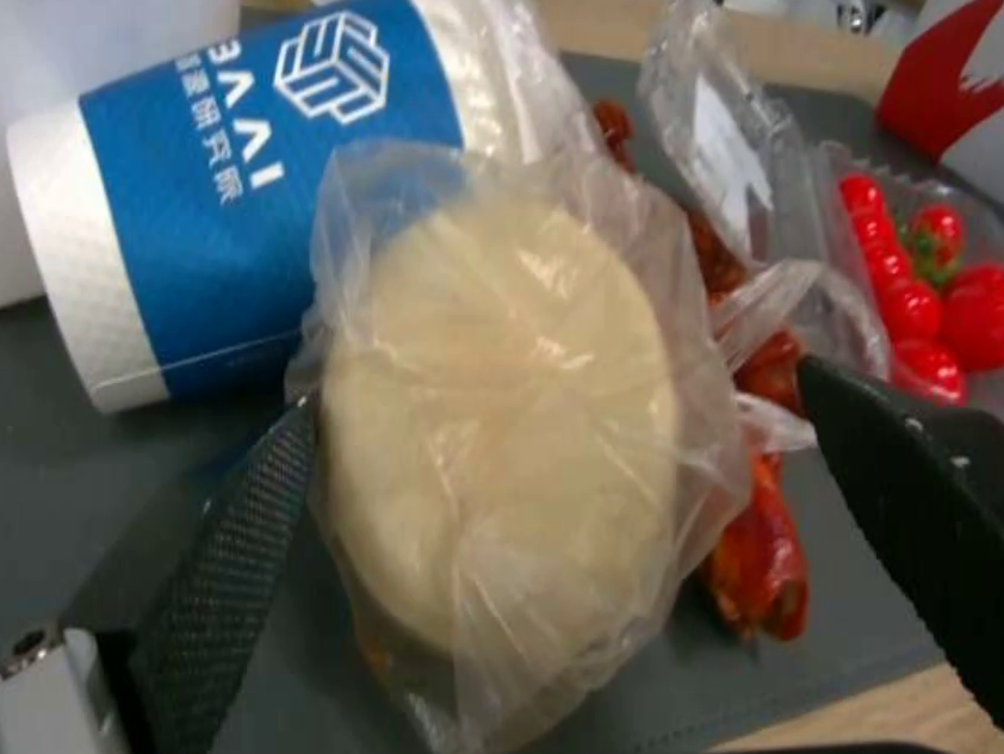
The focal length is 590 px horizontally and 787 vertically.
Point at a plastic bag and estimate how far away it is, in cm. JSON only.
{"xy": [510, 356], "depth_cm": 11.4}
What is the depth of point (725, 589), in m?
0.141
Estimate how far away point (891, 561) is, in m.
0.093
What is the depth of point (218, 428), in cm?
16.0
